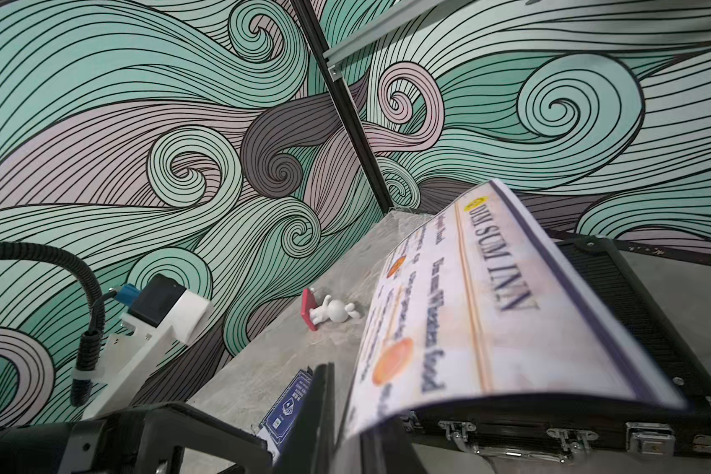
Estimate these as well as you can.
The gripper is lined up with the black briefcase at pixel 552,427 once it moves 7 inches to the right and 7 inches down.
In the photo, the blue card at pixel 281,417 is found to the left of the gripper.
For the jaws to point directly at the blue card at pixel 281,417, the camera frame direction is down.
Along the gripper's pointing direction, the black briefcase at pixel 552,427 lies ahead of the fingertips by 3 inches.
